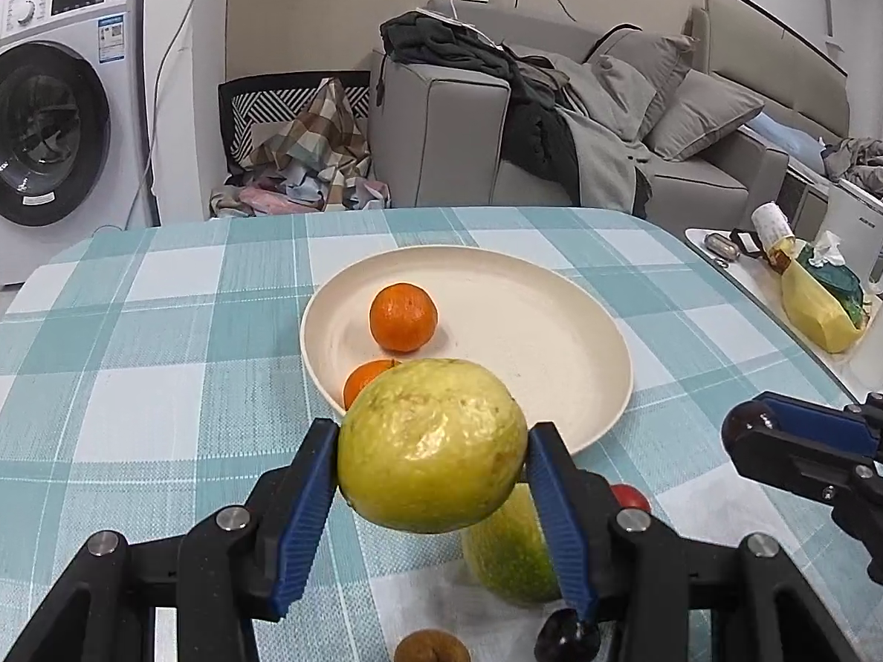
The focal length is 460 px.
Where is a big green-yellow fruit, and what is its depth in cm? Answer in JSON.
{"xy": [435, 441], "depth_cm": 10.8}
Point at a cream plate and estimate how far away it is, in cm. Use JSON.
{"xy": [509, 313], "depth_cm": 38.3}
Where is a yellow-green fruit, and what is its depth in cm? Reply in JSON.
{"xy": [505, 552], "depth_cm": 17.7}
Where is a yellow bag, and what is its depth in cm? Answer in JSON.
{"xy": [810, 307], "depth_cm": 60.7}
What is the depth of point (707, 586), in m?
0.06
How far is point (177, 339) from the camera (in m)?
0.33
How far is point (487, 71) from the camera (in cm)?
108.5
